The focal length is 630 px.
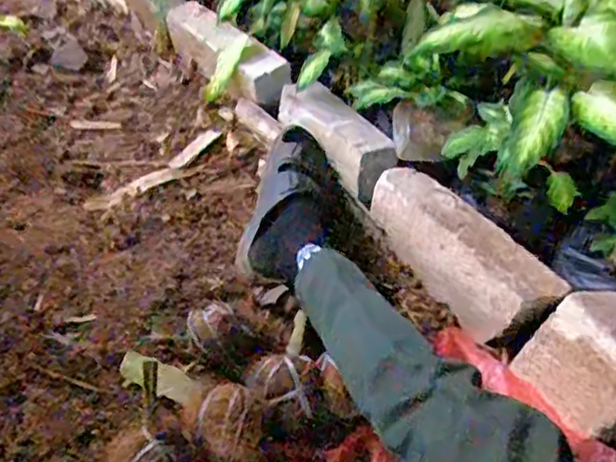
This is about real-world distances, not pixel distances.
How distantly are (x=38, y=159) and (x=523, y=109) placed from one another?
0.841 meters

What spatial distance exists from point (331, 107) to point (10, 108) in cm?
66.2

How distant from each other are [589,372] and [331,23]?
1.998 ft

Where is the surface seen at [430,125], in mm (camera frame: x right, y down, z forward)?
(180, -156, 926)

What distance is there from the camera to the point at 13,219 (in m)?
1.009

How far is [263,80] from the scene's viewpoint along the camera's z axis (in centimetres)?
112.5

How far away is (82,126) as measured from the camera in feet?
4.089

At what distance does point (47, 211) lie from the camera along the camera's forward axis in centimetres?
103.3

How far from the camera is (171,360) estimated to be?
2.672 feet

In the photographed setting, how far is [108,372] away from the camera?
78.6cm

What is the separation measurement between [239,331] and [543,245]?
45.0cm

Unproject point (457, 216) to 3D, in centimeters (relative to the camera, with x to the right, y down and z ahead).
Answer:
(20.6, -2.0, 87.2)

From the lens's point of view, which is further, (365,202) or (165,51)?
(165,51)

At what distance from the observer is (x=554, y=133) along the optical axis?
0.712 m

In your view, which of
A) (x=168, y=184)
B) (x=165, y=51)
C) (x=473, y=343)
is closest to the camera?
(x=473, y=343)

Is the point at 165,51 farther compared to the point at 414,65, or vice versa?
the point at 165,51

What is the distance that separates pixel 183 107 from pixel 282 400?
2.468ft

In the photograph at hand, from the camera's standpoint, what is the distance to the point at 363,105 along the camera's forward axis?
3.335ft

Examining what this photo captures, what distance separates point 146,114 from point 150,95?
0.061 m

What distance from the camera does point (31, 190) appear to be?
107.0cm

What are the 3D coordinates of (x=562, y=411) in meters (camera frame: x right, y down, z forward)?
(0.305, 0.216, 0.756)

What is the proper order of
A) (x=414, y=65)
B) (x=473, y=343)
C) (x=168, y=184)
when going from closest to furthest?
(x=473, y=343), (x=414, y=65), (x=168, y=184)
